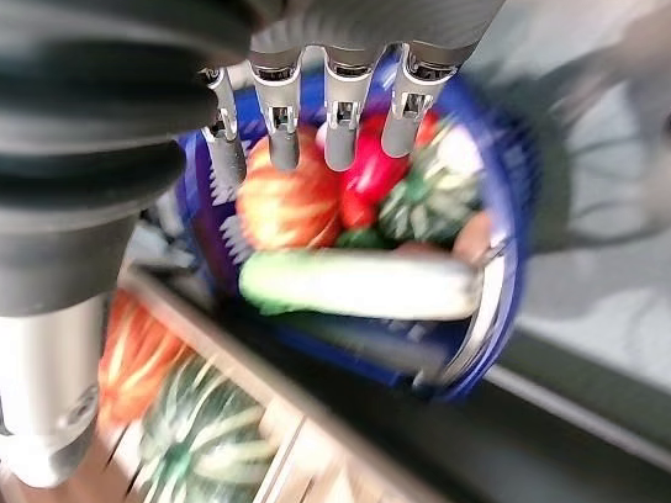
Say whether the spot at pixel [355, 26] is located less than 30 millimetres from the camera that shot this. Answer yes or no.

no

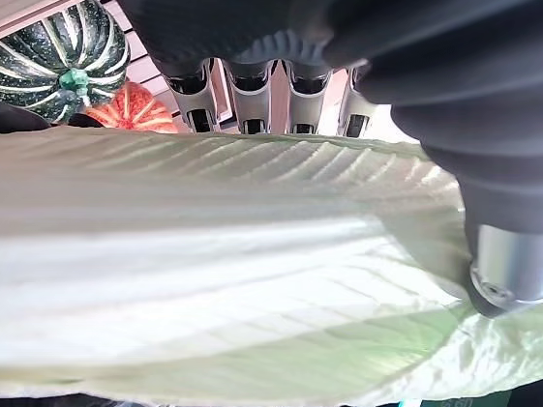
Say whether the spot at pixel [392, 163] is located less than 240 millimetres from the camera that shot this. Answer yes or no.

yes

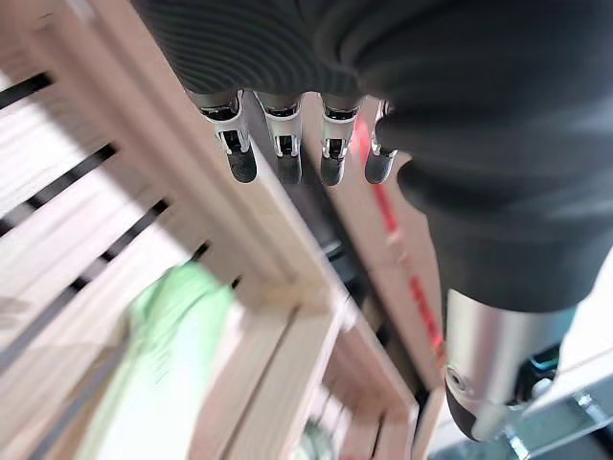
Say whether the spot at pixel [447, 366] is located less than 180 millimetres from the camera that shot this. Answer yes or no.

yes

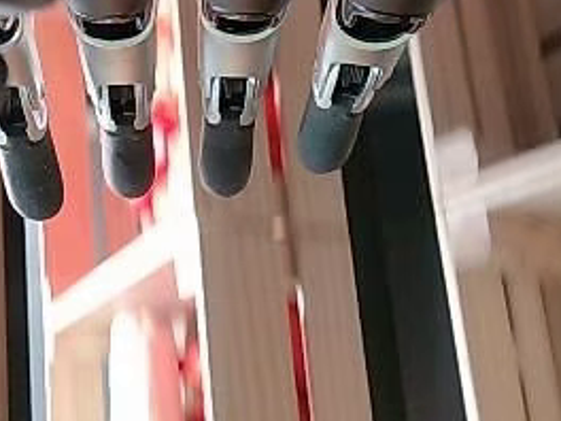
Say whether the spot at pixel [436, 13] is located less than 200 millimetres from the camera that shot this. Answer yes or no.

no

